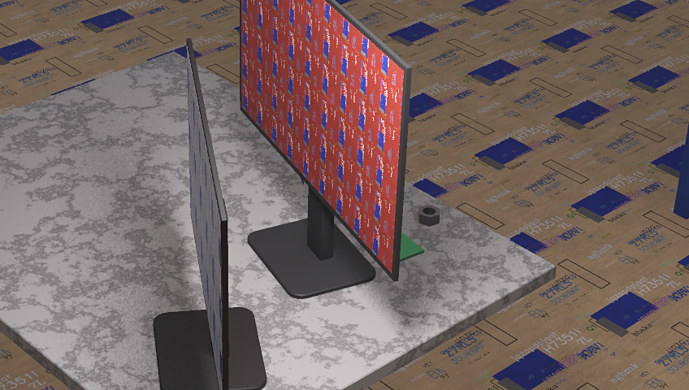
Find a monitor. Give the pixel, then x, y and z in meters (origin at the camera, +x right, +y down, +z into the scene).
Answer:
[327,138], at (-0.028, -0.094, 2.577)

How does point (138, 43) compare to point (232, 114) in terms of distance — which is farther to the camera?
point (138, 43)

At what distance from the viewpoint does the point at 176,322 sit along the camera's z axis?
8.469ft

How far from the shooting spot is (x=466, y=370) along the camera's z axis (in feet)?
12.02

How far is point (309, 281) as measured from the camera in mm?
2696

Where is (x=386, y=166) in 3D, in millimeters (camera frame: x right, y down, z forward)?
(65, -43, 2395)

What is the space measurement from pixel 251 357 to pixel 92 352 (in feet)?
0.86

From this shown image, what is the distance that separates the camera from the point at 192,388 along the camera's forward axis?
95.93 inches

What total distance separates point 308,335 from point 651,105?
251.7 centimetres

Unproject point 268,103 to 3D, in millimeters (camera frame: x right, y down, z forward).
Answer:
(-137, -165, 2785)

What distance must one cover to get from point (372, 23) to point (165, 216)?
249.3cm

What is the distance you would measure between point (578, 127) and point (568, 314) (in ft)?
3.19

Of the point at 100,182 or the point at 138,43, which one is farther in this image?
the point at 138,43

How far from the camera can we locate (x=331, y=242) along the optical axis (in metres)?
2.74

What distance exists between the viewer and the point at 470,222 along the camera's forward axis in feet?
9.49

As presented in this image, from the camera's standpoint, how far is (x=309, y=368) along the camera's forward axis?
2506 mm

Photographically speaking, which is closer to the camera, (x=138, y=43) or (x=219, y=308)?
(x=219, y=308)

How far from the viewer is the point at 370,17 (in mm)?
5295
